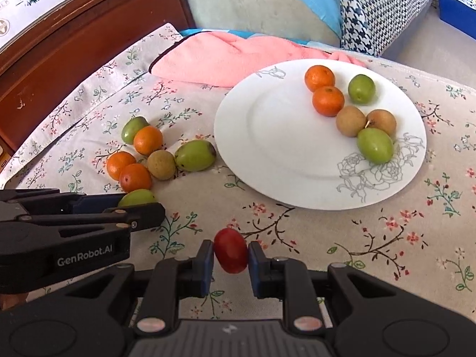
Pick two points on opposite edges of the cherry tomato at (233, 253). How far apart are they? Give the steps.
Physical size: about 2.5 cm
Endpoints: (221, 229), (242, 271)
Size in pixels = sqrt((242 - 221)^2 + (271 - 229)^2) = 47 px
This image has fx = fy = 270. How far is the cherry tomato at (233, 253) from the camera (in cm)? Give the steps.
Depth = focal length * physical size / size in pixels = 270 * 2.5 / 47 = 14.4 cm
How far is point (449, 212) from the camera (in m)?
0.163
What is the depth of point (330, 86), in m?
0.234
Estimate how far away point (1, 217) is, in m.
0.114
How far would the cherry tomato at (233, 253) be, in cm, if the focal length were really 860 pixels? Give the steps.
Depth = focal length * physical size / size in pixels = 860 * 2.5 / 47 = 45.7 cm
